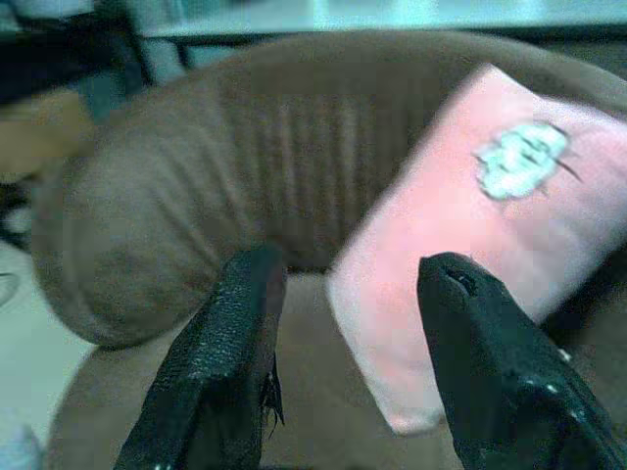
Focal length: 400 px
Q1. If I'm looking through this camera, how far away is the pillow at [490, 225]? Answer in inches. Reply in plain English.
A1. From where the picture was taken, the pillow at [490, 225] is about 15.2 in away.

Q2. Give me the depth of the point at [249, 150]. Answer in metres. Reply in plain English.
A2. From where the picture was taken, the point at [249, 150] is about 0.637 m away.

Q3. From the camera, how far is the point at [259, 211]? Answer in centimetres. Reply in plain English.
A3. In this image, the depth of the point at [259, 211] is roughly 66.4 cm.

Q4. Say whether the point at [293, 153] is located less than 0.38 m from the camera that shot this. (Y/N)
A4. N

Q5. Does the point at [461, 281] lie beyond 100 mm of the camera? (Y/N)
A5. N

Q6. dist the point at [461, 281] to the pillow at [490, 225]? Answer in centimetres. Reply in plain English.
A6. In the real scene, the point at [461, 281] and the pillow at [490, 225] are separated by 33.6 cm, point to point.

